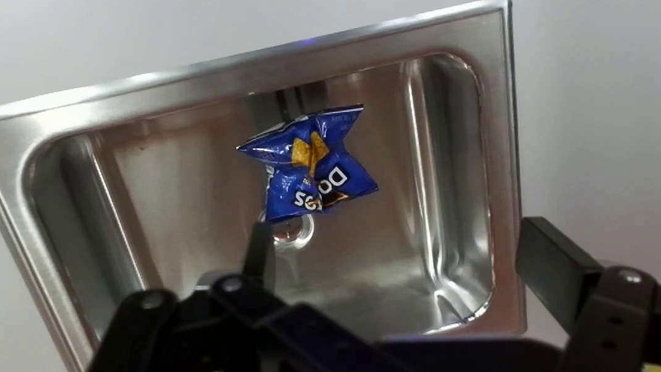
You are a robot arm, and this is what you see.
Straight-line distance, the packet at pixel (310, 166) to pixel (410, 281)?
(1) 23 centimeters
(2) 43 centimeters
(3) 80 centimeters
(1)
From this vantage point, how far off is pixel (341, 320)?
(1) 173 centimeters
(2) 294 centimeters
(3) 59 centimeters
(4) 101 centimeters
(3)
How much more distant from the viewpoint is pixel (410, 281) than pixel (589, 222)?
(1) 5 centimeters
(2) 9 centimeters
(2)
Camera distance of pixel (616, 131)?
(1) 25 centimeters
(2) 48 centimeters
(2)
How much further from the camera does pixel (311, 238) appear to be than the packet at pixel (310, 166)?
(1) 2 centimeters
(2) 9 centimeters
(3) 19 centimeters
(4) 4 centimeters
(2)
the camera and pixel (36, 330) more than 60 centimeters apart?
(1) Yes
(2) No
(2)
